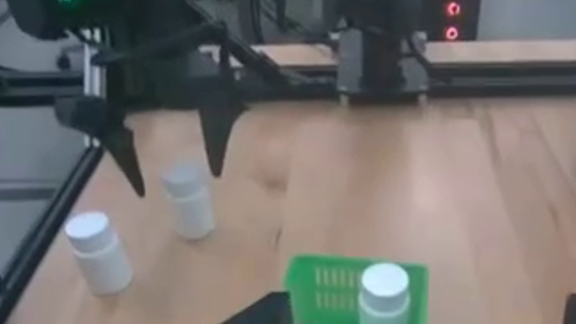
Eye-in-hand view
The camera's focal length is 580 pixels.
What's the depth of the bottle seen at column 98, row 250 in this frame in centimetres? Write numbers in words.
Fifty centimetres.
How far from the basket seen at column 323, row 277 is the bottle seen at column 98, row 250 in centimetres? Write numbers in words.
Twenty centimetres.
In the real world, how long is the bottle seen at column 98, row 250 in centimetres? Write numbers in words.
Eight centimetres.
